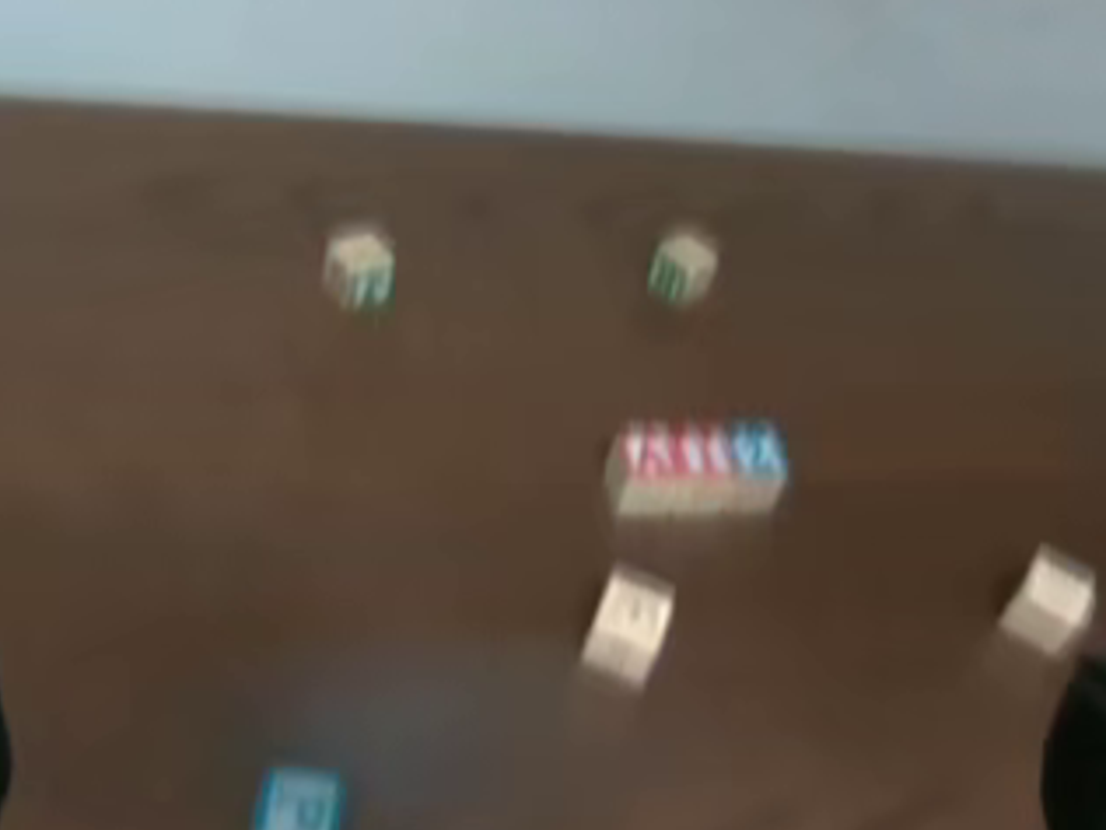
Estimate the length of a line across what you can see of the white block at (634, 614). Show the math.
Real span ≈ 4.5 cm
Endpoints: (612, 675), (647, 579)
Span in pixels = √((647 - 612)² + (675 - 579)²) = 102 px
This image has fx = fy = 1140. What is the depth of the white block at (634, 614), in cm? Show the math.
Distance from the camera = focal length · real span / span in pixels = 1140 · 4.5 / 102 = 50.3 cm
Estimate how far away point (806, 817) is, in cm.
48.4
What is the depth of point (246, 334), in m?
0.640
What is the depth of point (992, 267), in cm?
84.5
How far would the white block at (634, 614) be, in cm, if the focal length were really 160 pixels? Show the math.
Distance from the camera = focal length · real span / span in pixels = 160 · 4.5 / 102 = 7.1 cm
